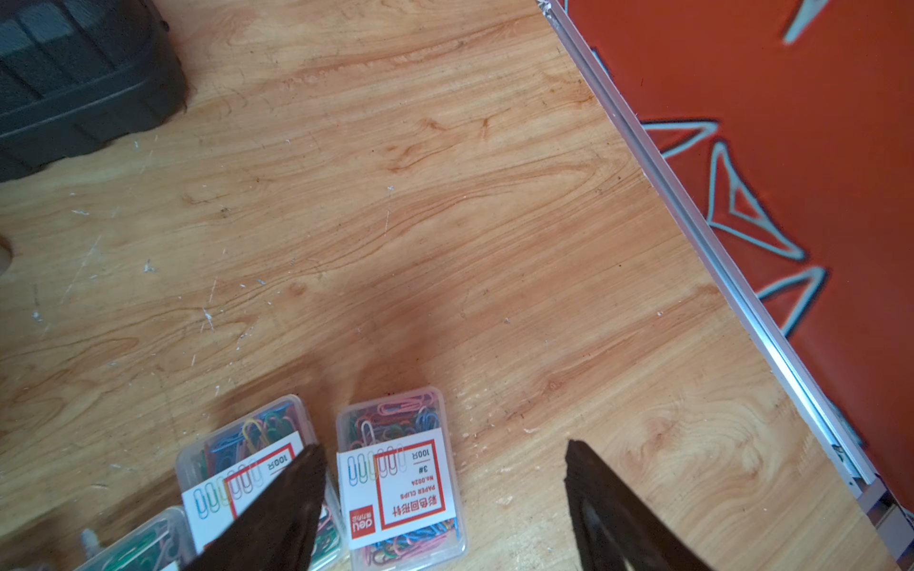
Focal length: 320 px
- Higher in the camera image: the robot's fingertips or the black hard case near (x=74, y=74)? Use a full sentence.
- The black hard case near (x=74, y=74) is higher in the camera image.
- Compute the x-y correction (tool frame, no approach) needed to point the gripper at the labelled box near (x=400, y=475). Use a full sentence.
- Depth aside, aligning with the labelled box near (x=400, y=475) needs a move of 2.2 cm left and 5.1 cm down.
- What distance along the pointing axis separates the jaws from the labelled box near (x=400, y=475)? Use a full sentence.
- The approach depth from the fingertips to the labelled box near (x=400, y=475) is about 3.0 cm.
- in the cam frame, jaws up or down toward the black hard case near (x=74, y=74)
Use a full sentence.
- In my own camera frame, to point at the black hard case near (x=74, y=74) I have to go up.
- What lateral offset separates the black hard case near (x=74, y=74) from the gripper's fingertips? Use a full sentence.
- Centering the tool tip on the black hard case near (x=74, y=74) calls for a sideways translation of 18.0 cm left.
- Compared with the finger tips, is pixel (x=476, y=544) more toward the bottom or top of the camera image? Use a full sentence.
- Pixel (x=476, y=544) is closer to the bottom edge than the finger tips.
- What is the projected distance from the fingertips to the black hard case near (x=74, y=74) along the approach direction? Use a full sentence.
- In the pointing direction, the distance still to close between the jaws and the black hard case near (x=74, y=74) is 11.2 cm.
